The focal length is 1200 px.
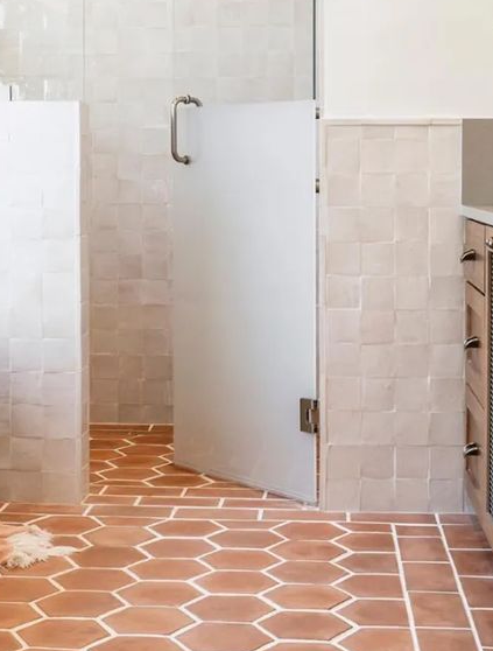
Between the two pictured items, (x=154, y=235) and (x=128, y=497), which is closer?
(x=128, y=497)

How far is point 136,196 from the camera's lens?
486cm

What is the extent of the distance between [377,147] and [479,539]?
1.15 m

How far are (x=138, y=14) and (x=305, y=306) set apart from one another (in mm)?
1672

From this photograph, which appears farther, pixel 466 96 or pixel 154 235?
pixel 154 235

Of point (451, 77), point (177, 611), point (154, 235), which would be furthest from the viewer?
point (154, 235)

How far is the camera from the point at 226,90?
3857mm

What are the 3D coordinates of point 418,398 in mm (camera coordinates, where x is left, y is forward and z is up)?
(-507, 3605, -213)

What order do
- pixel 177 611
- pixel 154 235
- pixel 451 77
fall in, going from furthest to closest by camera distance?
pixel 154 235 > pixel 451 77 > pixel 177 611

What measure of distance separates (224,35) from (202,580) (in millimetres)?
1769

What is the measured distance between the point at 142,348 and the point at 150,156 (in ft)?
2.55

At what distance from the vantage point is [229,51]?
384 centimetres

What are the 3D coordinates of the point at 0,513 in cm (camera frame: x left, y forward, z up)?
(73, 359, -56)

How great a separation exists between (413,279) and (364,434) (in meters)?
0.49

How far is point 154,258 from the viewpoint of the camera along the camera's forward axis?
4888mm

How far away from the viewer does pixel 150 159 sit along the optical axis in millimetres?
4830

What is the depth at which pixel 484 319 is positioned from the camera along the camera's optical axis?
3.10 metres

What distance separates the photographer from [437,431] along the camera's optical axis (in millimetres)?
3617

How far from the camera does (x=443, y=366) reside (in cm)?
359

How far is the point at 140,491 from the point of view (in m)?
3.86

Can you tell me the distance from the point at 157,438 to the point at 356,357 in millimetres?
1288

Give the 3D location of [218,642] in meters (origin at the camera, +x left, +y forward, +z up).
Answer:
(0.06, 2.63, -0.67)
